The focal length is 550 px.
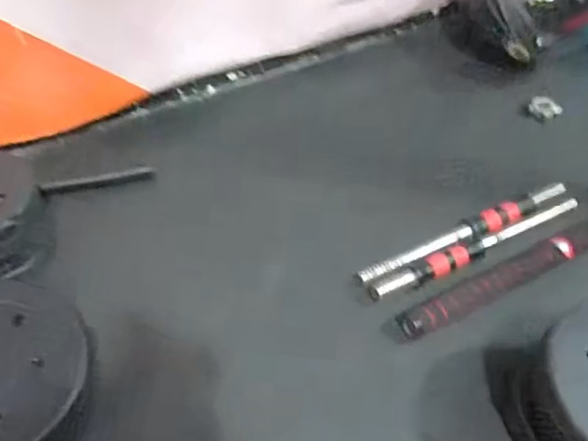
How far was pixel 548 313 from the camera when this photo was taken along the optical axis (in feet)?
2.357

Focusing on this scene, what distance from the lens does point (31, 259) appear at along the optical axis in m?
0.709

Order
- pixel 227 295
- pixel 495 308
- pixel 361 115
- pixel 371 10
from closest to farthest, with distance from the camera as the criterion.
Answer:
pixel 495 308 → pixel 227 295 → pixel 361 115 → pixel 371 10

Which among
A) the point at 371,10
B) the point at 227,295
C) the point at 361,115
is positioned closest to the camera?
the point at 227,295

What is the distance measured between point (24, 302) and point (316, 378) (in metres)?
0.439

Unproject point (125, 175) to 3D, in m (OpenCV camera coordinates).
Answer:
(-0.255, -0.067, 0.820)

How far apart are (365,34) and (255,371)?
78.7 centimetres

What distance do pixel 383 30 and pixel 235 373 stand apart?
83.1cm

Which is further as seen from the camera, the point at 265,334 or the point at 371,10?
the point at 371,10

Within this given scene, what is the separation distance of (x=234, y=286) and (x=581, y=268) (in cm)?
52.1

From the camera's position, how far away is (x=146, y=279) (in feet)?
2.611

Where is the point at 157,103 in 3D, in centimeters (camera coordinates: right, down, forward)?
(-25.6, -21.9, 101.8)

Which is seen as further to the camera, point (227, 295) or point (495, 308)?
point (227, 295)

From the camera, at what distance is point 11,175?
0.734 m

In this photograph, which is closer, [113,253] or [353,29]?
[113,253]

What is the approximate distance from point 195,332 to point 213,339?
29 mm

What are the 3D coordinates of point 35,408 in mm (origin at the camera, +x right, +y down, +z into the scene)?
(-271, 197, 566)

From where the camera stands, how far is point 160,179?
0.840 meters

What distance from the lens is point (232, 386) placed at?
0.799 m

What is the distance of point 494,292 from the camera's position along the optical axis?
0.788m

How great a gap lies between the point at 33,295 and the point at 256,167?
0.411 meters

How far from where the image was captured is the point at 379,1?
3.834ft

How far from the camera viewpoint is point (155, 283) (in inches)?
31.48
